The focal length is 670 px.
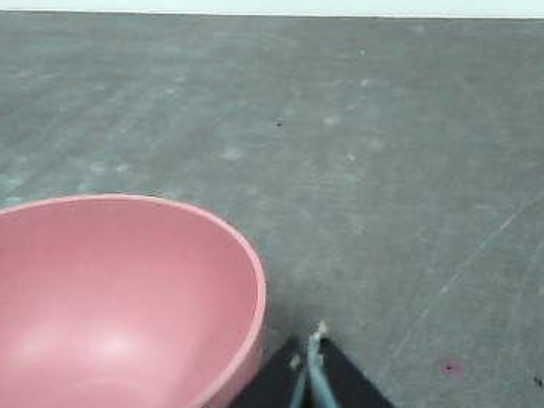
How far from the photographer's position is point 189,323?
0.863ft

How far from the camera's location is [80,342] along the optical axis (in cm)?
27.6

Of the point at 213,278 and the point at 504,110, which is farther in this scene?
the point at 504,110

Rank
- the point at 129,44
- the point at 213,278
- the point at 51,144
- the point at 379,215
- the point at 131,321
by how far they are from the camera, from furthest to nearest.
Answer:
the point at 129,44, the point at 51,144, the point at 379,215, the point at 131,321, the point at 213,278

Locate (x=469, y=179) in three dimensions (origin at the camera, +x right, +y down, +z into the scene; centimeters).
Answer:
(12.7, -1.6, 43.0)

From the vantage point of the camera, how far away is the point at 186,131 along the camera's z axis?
518 mm

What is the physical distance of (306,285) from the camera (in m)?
0.347

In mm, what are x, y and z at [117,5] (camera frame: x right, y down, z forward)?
(-180, -233, 812)

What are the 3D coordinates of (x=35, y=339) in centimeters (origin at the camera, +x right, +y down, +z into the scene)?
(-9.4, 5.4, 27.5)

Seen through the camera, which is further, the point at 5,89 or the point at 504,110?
the point at 5,89

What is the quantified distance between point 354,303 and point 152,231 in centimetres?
11.2

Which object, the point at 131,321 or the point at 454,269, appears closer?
the point at 131,321

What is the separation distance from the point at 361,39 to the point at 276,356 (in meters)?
0.600

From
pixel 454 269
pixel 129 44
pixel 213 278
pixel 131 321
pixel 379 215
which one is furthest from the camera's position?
pixel 129 44

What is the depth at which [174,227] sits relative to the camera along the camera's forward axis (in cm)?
26.8

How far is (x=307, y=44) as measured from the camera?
0.679 m

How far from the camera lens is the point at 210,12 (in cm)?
79.3

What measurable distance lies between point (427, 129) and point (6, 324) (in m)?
0.329

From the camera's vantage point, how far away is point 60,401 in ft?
0.871

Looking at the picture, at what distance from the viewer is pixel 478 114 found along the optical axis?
0.514m

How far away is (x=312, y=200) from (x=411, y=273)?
9.4 cm

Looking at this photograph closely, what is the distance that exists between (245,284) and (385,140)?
0.909 feet

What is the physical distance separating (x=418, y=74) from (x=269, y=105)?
0.142 m
